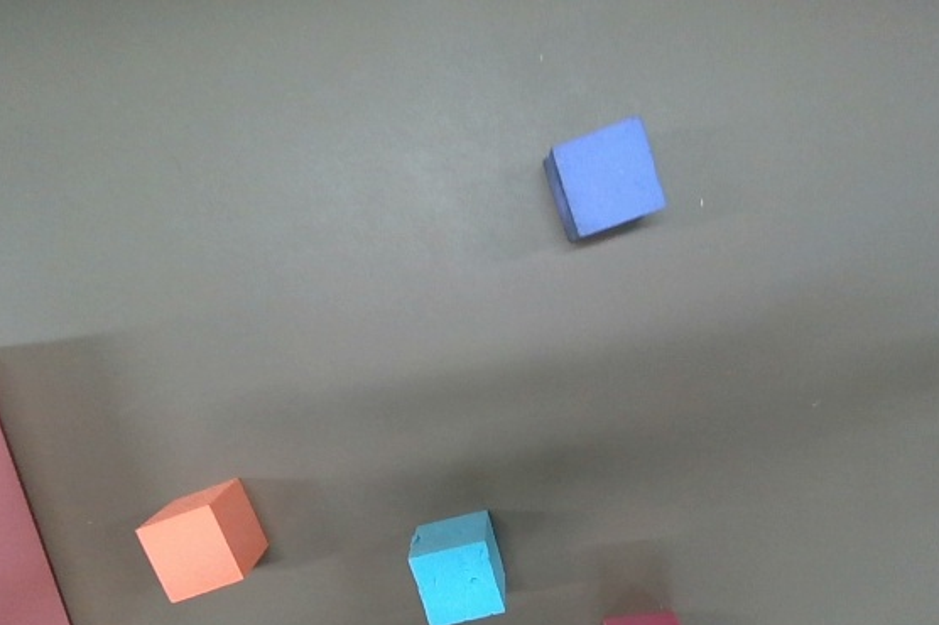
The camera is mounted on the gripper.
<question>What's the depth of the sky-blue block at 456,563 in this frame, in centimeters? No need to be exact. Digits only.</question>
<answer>47</answer>
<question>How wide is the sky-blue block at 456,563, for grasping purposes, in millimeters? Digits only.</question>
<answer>63</answer>
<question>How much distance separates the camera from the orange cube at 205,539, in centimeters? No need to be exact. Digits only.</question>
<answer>47</answer>
